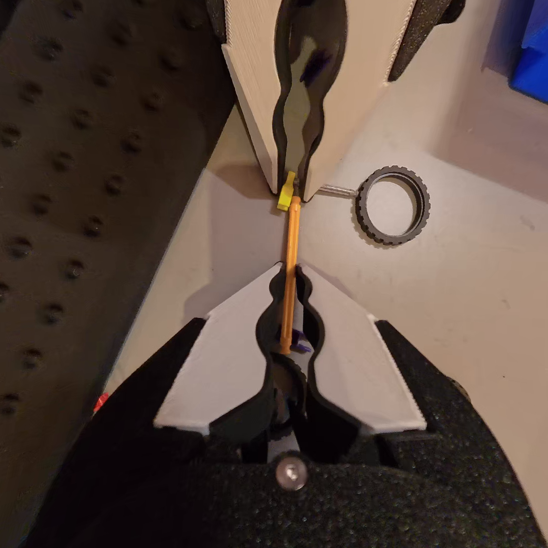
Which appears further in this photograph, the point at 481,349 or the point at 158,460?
the point at 481,349

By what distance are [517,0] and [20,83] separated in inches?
11.25

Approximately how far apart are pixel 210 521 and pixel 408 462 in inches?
1.53

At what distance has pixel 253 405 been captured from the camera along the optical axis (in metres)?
0.066

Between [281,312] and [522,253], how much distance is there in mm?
159

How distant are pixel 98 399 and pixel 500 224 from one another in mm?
256

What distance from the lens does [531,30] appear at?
0.143m

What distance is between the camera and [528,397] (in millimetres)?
160

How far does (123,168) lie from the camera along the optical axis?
0.141m

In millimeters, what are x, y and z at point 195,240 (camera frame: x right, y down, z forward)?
(-42, -17, 159)

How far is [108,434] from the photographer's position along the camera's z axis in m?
0.061

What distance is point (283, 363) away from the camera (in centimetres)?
15.1

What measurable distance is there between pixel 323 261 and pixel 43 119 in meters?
0.148

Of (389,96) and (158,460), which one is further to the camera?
(389,96)

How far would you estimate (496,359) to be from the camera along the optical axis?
0.528 feet

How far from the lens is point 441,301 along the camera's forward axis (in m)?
0.163

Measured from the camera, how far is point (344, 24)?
10.8cm

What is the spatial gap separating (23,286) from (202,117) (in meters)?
0.115

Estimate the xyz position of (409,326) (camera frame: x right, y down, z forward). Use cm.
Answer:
(8.3, 3.3, 16.1)

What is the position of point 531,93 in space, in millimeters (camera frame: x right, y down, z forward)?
(163, -112, 172)

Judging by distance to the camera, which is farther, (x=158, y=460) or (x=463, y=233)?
(x=463, y=233)
